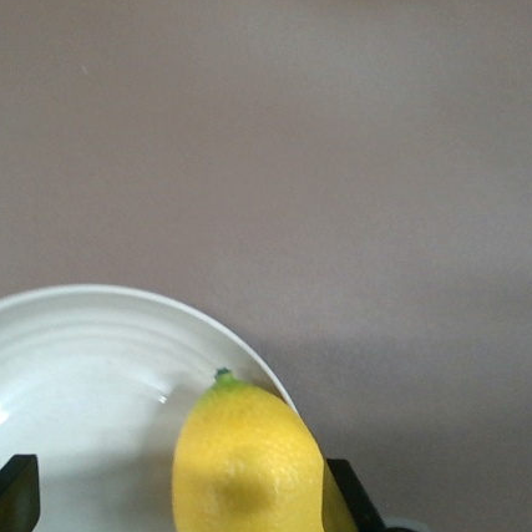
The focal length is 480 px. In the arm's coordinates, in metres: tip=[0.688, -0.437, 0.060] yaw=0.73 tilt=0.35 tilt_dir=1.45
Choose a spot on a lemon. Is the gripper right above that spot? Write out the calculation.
Lemon: pixel (248, 495)
Where the gripper would land: (170, 468)
Error right in the image ≈ 0.022 m
Error up in the image ≈ -0.005 m
Image right, in the arm's axes = (cos(yaw), sin(yaw)) = (cos(0.73), sin(0.73)) = (0.745, 0.667)
Image up, in the arm's axes = (-sin(yaw), cos(yaw)) = (-0.667, 0.745)
Move = error right × image right + error up × image up = 0.022 × (0.745, 0.667) + (-0.005) × (-0.667, 0.745) = (0.020, 0.011) m
New position = tip + move = (0.688, -0.437) + (0.020, 0.011) = (0.708, -0.426) m
Distance to move = √(0.020² + 0.011²) = 0.023 m
Lined up (within 0.02 m)? 0.023 ≥ 0.02, so no
